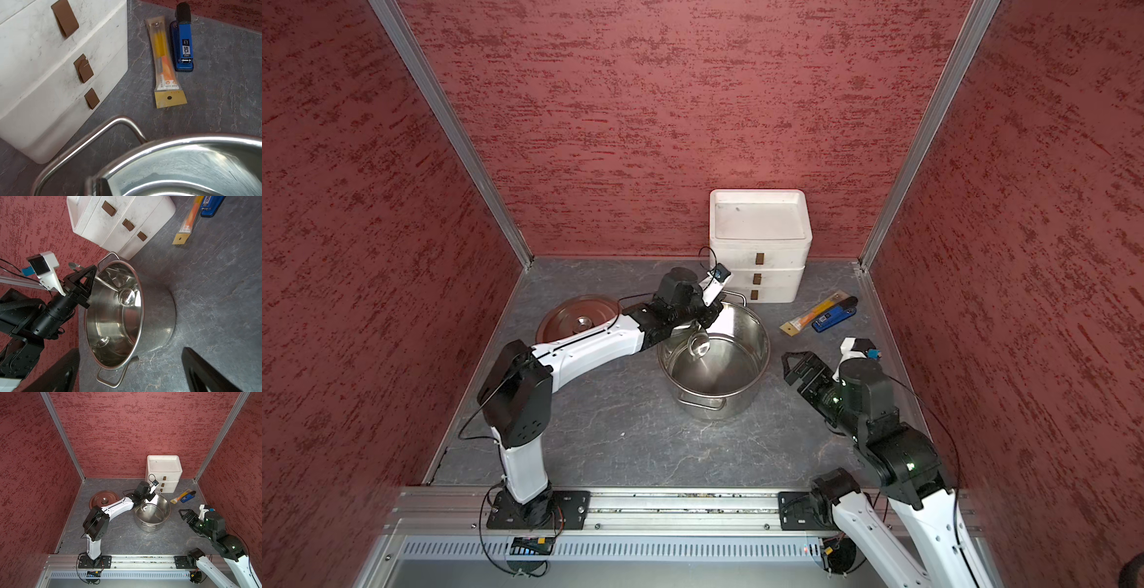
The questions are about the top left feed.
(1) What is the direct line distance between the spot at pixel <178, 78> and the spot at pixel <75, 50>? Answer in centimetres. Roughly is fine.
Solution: Around 24 cm.
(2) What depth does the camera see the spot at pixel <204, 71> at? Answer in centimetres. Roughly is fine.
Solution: The depth is 40 cm.
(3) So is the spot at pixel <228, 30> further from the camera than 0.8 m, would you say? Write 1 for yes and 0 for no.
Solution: 0
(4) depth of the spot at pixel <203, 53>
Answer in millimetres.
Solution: The depth is 426 mm.
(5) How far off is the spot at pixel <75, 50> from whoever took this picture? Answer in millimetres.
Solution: That's 222 mm.
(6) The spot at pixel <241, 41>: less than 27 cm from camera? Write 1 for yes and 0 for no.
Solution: 0
